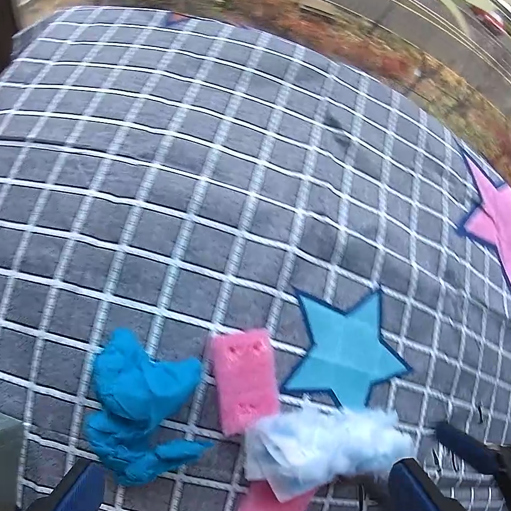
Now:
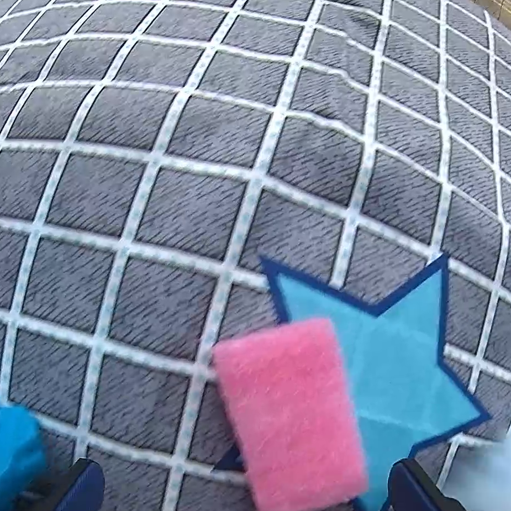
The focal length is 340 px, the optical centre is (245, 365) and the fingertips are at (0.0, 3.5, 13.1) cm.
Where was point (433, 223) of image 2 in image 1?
[374, 269]
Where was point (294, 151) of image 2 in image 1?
[307, 234]
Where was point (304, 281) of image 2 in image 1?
[313, 299]
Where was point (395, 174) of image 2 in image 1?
[354, 244]
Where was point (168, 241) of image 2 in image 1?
[250, 277]
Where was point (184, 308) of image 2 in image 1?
[260, 310]
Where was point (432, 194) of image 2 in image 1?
[373, 254]
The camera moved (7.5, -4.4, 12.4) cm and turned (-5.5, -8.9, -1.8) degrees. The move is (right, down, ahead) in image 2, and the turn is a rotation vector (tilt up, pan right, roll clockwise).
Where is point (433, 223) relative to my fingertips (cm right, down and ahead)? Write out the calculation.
Same point in image 1: (374, 269)
Lens distortion: too large to triangulate
Depth: about 13.1 cm
Right of the camera: about 8.8 cm
Down from the camera: about -6.6 cm
From the fingertips = (right, down, depth) - fingertips = (8.8, -6.6, 13.1) - (0.0, 3.5, 13.1) = (8.8, -10.1, 0.0) cm
If I closed now, would that point be between the fingertips? no
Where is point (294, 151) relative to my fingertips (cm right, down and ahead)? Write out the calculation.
Same point in image 1: (307, 234)
Lens distortion: large, but it mostly cancels out here
With the camera's turn undone = (307, 234) rotated by (5.5, 8.9, 1.8) degrees = (373, 191)
Shift in x = 373 - 294 = 79 px
Pixels from centre = 373 - 245 = 128 px
Depth = (focal length * move right - pixels from centre * move ahead) / shift = (340 * 7.5 - 128 * 12.4) / 79 = (2550 - 1587.2) / 79 = 962.8 / 79 = 12.2 cm
Right of the camera: about 2.0 cm
Down from the camera: about -9.0 cm
From the fingertips = (right, down, depth) - fingertips = (2.0, -9.0, 12.2) - (0.0, 3.5, 13.1) = (2.0, -12.5, -0.9) cm
If I closed now, would that point be between the fingertips? no
